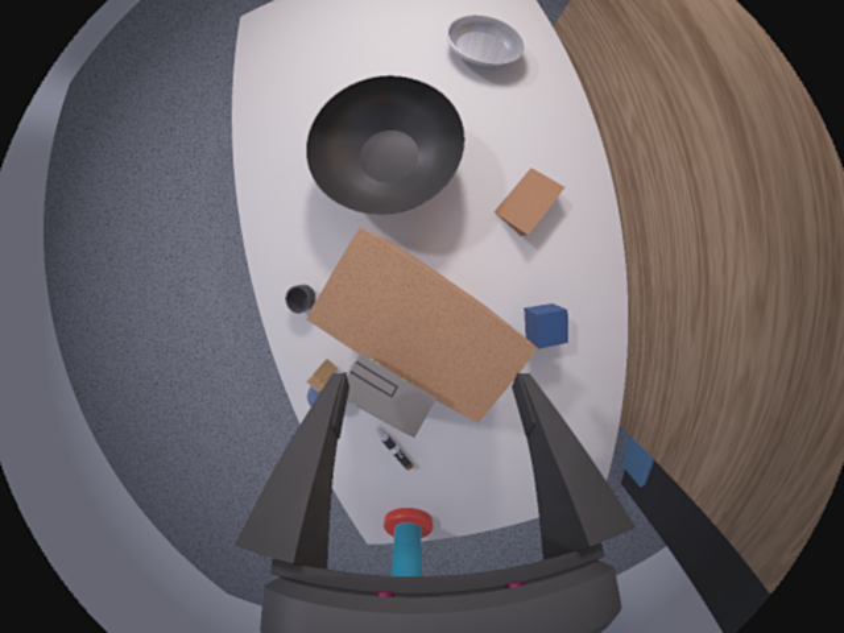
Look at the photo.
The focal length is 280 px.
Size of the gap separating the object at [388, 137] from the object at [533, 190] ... 7.2 cm
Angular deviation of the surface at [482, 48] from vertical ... 90°
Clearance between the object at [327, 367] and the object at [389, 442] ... 8.9 cm
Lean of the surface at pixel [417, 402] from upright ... 60°
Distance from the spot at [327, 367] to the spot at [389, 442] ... 13.6 cm
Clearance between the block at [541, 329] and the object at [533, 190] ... 8.7 cm
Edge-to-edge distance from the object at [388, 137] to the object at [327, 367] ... 18.0 cm
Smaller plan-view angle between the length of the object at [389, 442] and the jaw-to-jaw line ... 58°
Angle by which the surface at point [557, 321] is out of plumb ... 90°
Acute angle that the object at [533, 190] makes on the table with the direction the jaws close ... 52°
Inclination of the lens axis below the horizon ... 77°
